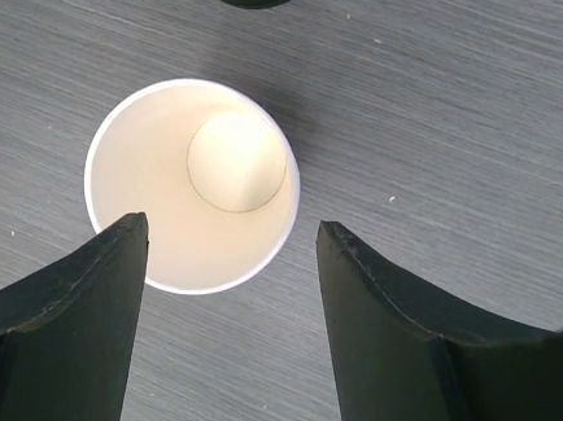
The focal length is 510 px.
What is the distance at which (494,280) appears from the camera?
1.006 ft

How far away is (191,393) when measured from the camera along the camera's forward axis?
1.119 feet

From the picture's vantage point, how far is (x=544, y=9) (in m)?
0.276

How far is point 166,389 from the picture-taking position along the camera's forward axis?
342 millimetres

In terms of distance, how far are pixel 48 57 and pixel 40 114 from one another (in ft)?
0.122

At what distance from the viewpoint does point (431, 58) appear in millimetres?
286

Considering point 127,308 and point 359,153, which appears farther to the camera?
point 359,153

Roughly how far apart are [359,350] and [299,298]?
0.222 m

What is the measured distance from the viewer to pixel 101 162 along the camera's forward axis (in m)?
0.209

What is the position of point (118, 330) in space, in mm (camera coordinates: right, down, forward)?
(-37, 27, 114)

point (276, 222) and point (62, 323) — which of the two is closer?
point (62, 323)

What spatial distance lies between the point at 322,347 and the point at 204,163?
13.5cm

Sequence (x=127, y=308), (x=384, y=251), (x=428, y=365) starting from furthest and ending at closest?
(x=384, y=251)
(x=127, y=308)
(x=428, y=365)

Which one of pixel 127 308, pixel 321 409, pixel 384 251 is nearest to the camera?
pixel 127 308

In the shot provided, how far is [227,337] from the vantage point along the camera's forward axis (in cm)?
33.1

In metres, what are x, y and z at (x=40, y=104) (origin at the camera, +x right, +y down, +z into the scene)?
(-0.156, -0.069, 0.314)

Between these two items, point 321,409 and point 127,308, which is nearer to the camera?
point 127,308

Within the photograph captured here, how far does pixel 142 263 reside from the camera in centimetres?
14.1

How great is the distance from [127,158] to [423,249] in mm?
179

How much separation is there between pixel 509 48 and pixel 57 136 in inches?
10.84

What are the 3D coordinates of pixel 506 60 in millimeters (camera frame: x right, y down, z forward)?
(123, -83, 283)

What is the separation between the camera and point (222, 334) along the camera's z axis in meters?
0.331

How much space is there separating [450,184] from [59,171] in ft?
0.799
